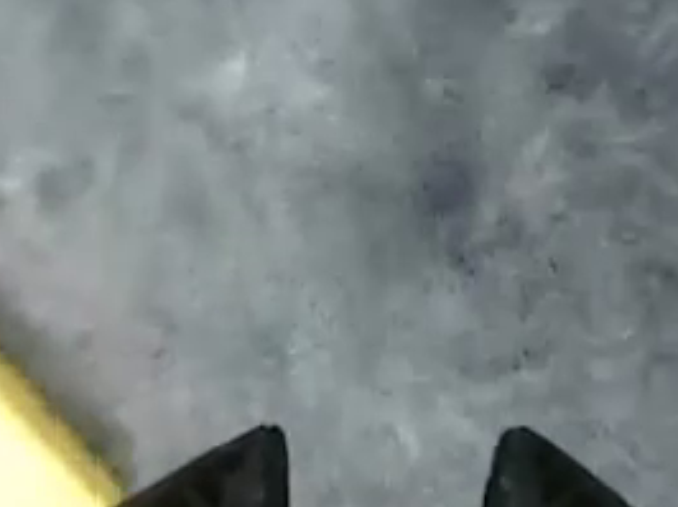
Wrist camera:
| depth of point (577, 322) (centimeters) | 15.1 |
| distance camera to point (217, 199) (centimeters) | 14.9 |
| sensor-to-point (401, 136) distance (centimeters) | 14.5 |
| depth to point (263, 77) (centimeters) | 14.4 |
